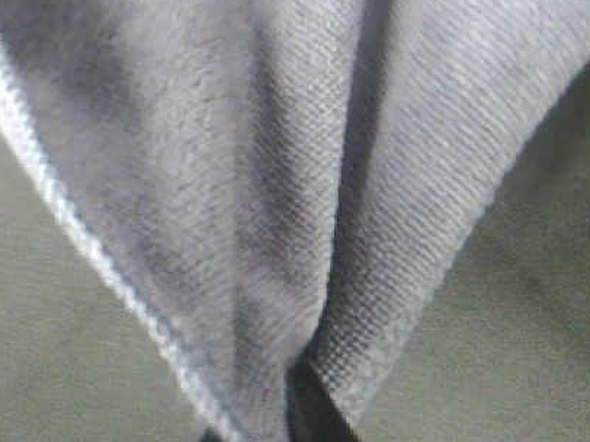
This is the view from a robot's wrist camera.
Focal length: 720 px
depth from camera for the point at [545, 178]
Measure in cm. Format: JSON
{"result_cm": 19.3}
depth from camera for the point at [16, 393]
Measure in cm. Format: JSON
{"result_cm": 26.4}
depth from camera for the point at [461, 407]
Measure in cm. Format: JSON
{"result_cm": 21.9}
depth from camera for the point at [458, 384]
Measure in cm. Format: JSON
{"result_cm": 21.7}
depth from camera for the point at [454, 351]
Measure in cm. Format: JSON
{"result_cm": 21.4}
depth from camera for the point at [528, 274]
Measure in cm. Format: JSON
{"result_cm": 20.2}
